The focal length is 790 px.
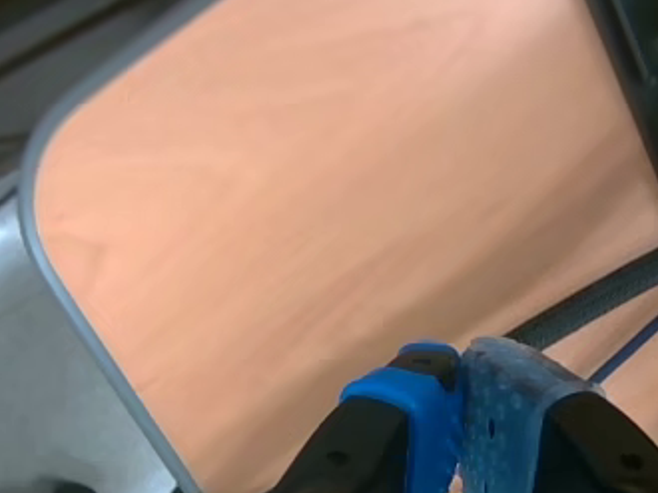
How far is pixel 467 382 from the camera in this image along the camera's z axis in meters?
0.12

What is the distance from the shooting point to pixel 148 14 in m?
0.61

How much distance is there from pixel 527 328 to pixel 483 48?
0.11 meters

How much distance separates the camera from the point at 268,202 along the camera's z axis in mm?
325

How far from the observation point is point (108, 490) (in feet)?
3.79

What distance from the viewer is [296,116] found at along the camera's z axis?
320 mm

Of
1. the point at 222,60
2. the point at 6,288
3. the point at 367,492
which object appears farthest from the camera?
the point at 6,288

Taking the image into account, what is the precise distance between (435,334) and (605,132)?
109 millimetres

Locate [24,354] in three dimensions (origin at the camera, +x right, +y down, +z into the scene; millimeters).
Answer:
(-423, 152, 1115)

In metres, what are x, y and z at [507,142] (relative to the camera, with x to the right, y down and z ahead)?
(0.073, -0.042, 0.324)

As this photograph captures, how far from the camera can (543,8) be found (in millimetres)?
316

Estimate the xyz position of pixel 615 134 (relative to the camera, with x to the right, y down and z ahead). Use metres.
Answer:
(0.119, -0.046, 0.324)

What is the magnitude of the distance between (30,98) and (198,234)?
40.8 cm

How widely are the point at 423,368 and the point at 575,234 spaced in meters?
0.24

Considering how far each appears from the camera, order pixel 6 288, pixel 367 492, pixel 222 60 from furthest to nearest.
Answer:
pixel 6 288 → pixel 222 60 → pixel 367 492

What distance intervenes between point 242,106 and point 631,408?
214 mm

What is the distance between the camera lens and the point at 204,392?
337mm

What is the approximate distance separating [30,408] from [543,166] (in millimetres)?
990

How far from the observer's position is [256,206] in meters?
0.33

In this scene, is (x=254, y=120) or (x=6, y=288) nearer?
(x=254, y=120)

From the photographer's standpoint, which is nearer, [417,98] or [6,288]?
[417,98]

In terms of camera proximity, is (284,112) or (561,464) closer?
(561,464)

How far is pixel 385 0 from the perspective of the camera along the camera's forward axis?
314mm
